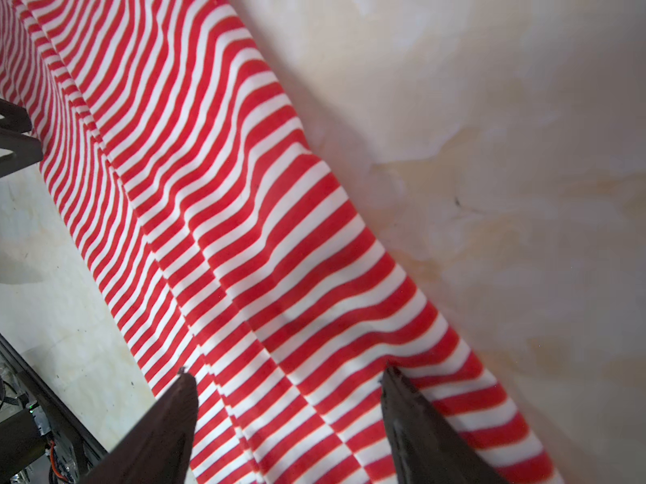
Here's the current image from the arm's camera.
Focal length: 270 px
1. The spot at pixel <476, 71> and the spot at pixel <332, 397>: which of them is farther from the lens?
spot at pixel <332, 397>
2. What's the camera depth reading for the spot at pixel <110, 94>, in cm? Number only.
12.7
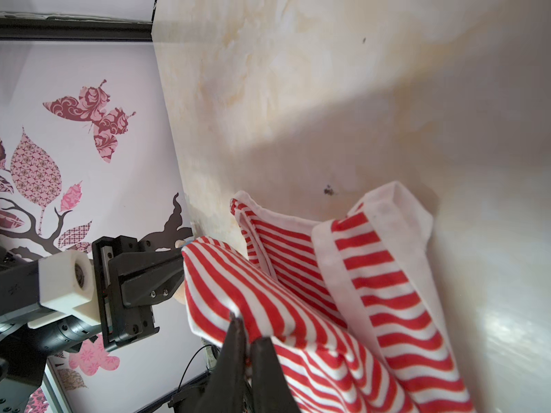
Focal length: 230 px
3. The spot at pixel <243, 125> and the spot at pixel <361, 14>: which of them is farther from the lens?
spot at pixel <243, 125>
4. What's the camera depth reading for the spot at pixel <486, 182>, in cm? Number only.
9.1
